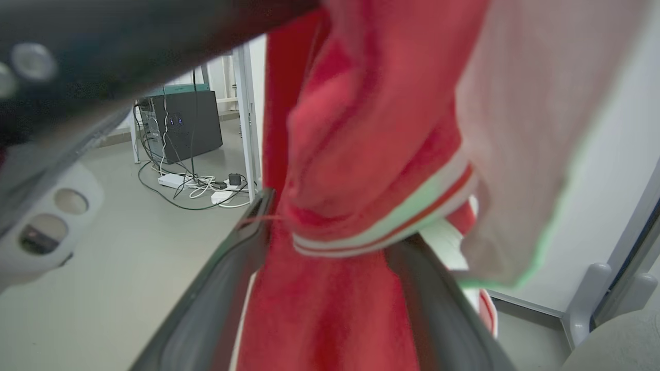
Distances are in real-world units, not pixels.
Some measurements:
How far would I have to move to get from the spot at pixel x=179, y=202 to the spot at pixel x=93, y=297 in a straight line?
About 59.0 centimeters.
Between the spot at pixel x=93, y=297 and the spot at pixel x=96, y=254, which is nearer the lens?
the spot at pixel x=93, y=297
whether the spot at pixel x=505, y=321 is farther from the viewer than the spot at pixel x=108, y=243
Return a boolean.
false
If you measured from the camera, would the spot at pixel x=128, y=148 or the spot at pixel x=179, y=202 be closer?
The closer one is the spot at pixel x=179, y=202.
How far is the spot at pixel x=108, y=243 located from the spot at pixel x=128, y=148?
~149.6 centimeters
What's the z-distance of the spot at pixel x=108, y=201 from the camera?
I'd say 126.4 centimeters.
